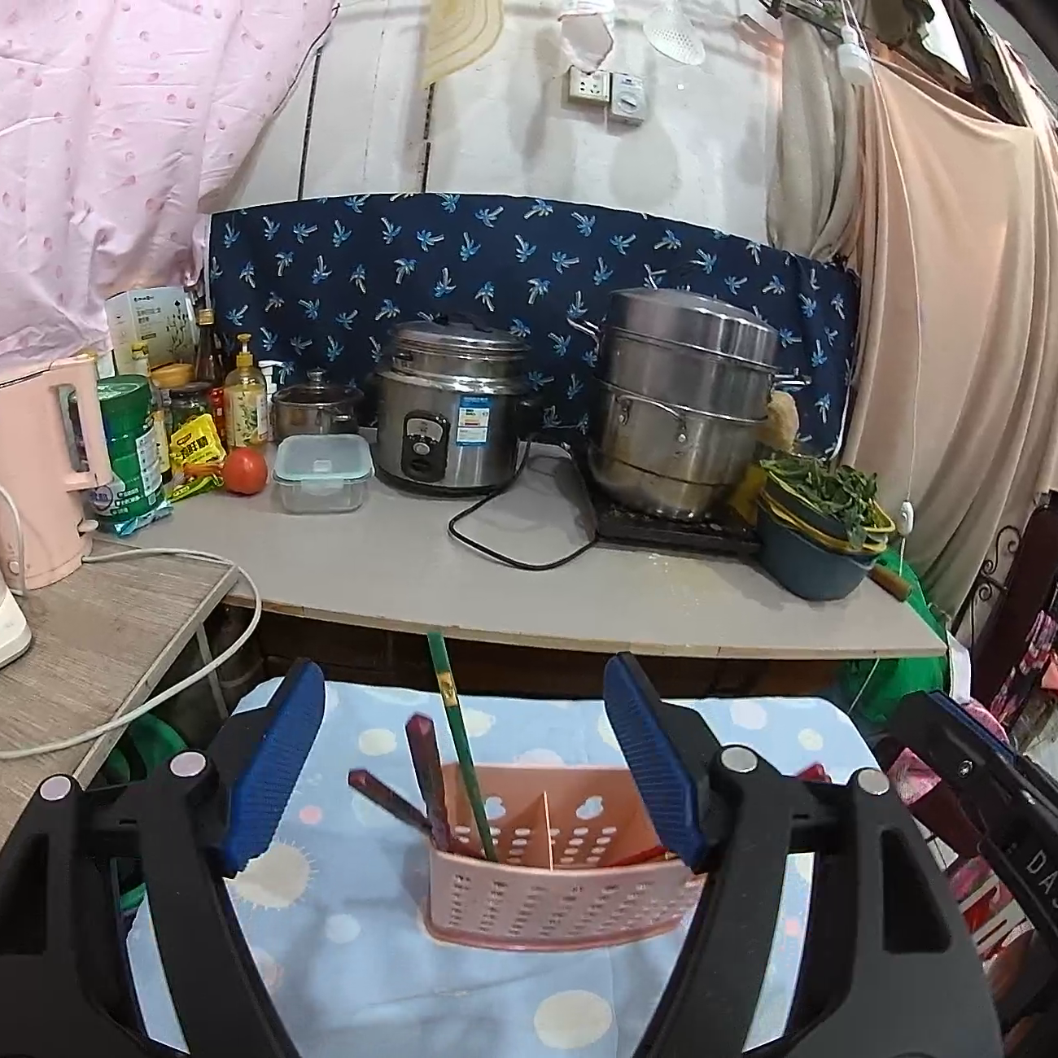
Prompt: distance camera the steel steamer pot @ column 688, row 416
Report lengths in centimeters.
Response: 60.7 centimeters

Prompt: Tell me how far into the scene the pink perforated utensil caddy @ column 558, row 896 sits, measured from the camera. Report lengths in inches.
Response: 7.9 inches

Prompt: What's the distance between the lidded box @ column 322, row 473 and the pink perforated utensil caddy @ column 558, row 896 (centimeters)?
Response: 60.6 centimeters

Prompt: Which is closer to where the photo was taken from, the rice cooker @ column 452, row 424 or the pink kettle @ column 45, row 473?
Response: the pink kettle

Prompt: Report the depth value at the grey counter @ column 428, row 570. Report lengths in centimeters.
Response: 60.8 centimeters

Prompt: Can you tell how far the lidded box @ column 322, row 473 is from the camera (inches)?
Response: 27.0 inches

